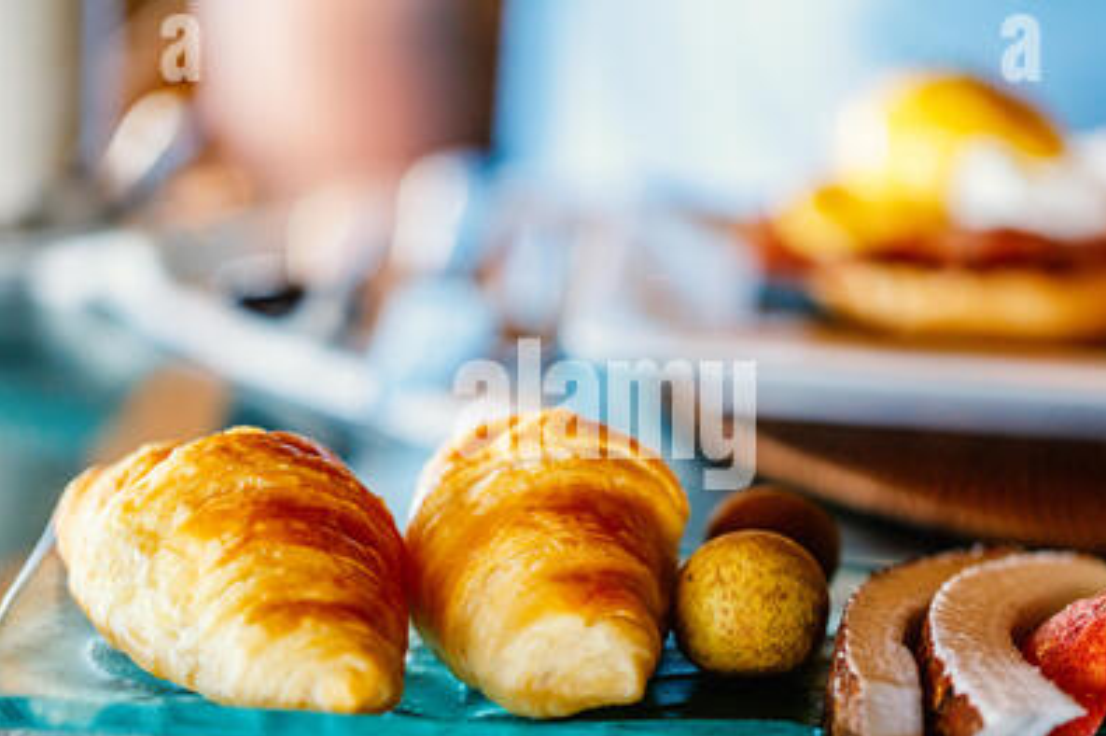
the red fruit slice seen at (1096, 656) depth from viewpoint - 454 millimetres
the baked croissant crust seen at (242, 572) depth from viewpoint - 448 millimetres
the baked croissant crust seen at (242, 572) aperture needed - 55 millimetres
